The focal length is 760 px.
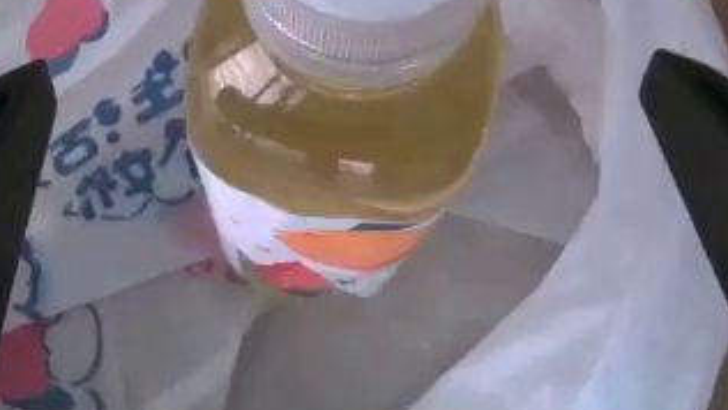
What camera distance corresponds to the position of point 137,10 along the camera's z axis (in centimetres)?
21.6

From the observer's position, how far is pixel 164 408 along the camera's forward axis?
0.24 meters

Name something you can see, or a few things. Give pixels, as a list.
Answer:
- bottle (358,54)

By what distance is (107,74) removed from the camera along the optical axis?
21.8 centimetres

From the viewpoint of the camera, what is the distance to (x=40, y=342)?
239mm

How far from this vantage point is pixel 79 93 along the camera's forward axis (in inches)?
8.57

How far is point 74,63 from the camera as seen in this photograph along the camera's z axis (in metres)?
0.21

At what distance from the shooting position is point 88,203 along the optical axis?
0.23 m
